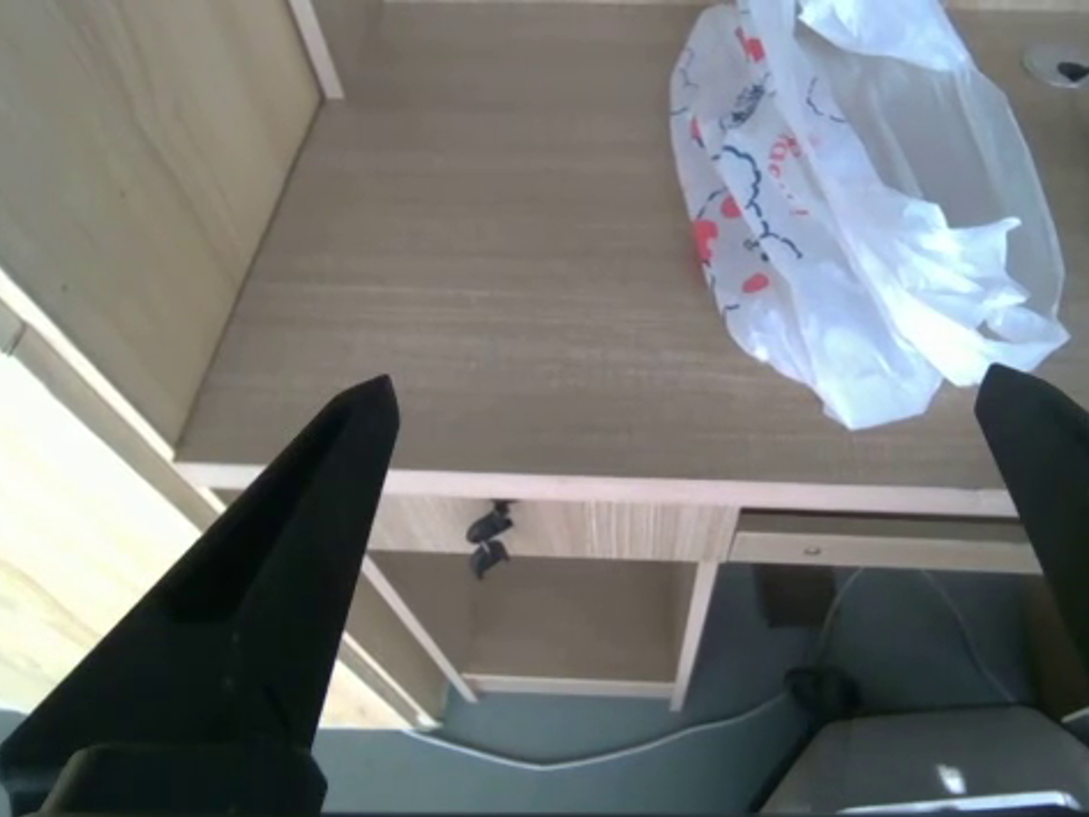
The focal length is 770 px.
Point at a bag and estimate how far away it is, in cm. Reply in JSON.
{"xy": [868, 206], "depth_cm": 34.8}
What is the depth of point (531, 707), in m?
1.012
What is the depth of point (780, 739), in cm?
98.9
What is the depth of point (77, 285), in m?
0.344
